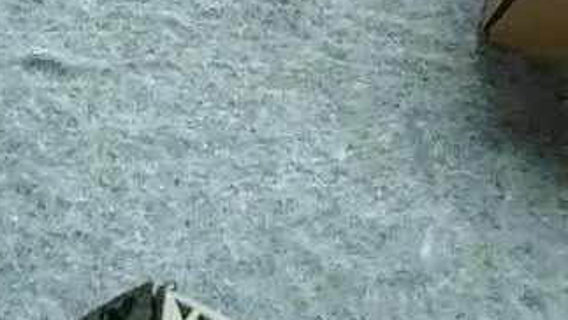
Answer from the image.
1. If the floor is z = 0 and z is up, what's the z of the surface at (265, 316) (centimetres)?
0.0
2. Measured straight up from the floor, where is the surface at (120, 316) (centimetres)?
4.1
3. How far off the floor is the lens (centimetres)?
16.3
